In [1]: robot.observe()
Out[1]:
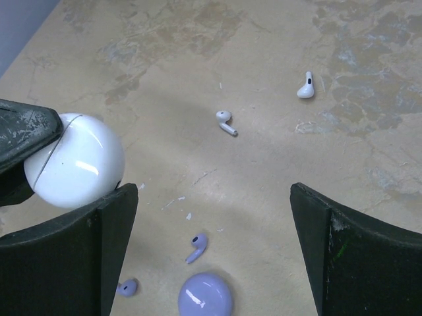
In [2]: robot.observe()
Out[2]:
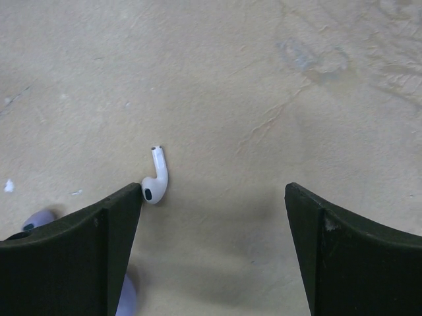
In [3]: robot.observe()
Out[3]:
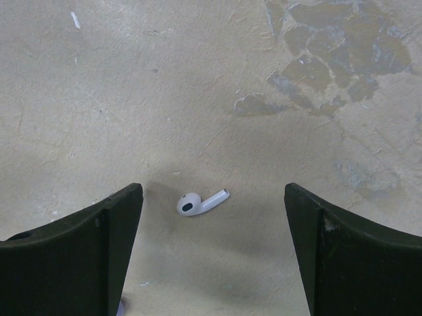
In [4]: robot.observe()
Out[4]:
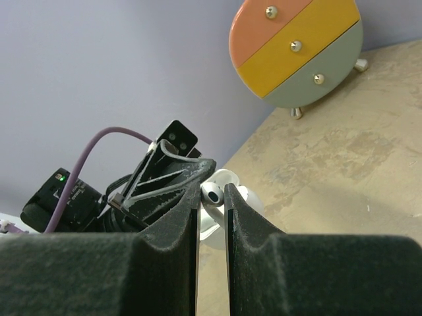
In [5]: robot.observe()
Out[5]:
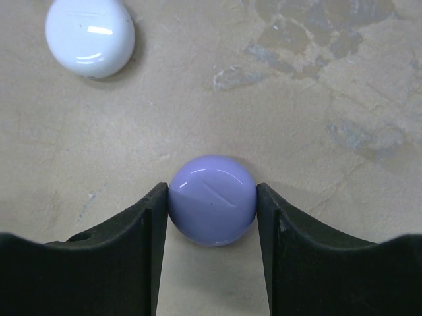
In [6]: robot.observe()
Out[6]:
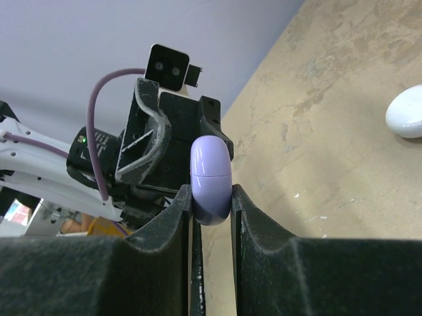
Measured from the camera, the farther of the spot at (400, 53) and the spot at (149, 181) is the spot at (400, 53).
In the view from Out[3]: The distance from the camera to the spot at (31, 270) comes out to 6 centimetres.
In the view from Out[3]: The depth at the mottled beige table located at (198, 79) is 16 centimetres.
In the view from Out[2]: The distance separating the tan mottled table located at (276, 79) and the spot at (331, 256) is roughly 11 centimetres.
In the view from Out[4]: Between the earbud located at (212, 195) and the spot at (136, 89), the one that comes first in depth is the earbud located at (212, 195).
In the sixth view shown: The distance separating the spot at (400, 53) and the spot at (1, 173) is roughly 55 centimetres.
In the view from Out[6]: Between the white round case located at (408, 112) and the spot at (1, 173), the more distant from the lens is the spot at (1, 173).
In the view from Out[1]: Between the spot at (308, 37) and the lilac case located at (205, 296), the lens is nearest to the lilac case located at (205, 296).
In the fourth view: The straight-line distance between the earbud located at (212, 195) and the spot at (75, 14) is 64 centimetres.
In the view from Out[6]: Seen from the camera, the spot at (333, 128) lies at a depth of 32 centimetres.
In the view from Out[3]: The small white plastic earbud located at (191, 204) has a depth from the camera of 16 centimetres.
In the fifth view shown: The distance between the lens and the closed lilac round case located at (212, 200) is 13 centimetres.
